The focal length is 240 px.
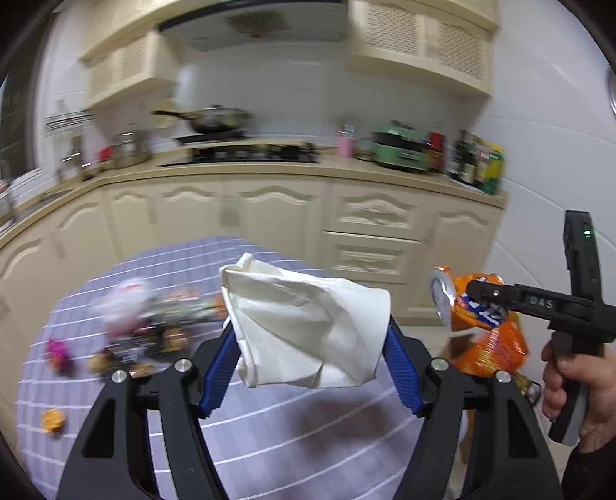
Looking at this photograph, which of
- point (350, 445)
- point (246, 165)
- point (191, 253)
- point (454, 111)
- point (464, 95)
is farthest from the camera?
point (454, 111)

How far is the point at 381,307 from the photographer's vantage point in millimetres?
106

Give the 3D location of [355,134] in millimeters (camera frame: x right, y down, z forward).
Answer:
(262, -708, 1226)

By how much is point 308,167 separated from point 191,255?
22.58 inches

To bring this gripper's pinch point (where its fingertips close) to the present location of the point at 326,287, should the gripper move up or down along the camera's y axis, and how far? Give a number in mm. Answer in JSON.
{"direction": "up", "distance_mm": 21}

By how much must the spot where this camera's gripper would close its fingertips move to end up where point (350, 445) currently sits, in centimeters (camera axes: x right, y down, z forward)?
(3.5, 12.5, 2.2)

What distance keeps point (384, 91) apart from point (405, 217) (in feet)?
2.677

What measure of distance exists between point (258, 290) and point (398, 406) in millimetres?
183

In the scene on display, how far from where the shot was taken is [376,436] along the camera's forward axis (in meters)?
0.158

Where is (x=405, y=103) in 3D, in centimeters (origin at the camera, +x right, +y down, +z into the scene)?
(55.8, -89.7, 108.6)

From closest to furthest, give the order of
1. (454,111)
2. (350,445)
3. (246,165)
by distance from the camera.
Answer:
(350,445), (246,165), (454,111)

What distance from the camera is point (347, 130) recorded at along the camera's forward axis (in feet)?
3.689

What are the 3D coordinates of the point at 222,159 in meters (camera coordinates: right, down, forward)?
(-0.372, -0.418, 0.905)

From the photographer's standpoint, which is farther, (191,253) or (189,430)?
(191,253)

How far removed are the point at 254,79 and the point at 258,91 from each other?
0.089m

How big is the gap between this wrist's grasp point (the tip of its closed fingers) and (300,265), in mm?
264

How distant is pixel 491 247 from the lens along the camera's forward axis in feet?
2.936

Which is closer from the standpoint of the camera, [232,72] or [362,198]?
[362,198]

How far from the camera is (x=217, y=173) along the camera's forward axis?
0.853m

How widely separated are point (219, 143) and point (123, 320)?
0.914 m

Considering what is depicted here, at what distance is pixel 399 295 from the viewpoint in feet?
3.566

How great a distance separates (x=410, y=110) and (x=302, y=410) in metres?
1.485

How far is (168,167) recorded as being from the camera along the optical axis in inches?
33.50

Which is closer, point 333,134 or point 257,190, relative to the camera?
point 257,190

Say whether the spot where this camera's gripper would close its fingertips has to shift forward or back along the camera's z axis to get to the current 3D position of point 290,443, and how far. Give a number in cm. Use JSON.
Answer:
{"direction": "forward", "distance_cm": 2.3}

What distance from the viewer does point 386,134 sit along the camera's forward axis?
875 mm

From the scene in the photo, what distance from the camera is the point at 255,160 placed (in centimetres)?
89.1
